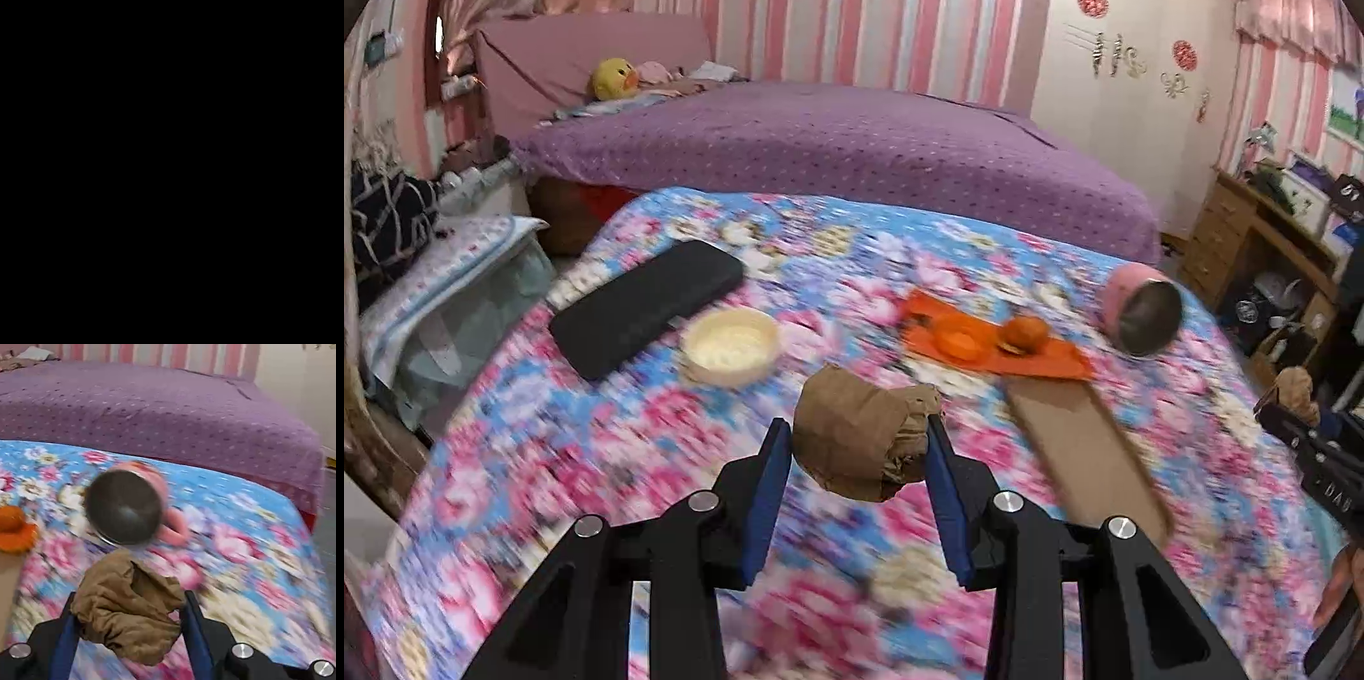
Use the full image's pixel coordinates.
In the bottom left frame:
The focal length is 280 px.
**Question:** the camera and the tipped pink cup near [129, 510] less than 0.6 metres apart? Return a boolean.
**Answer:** true

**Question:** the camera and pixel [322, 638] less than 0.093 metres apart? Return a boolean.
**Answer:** false

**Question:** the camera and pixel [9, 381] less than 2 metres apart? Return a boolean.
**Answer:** true

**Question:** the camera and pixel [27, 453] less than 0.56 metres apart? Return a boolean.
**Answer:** true

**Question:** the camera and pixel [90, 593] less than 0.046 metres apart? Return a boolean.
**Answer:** false

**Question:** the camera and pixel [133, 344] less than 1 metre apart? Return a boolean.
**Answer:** false

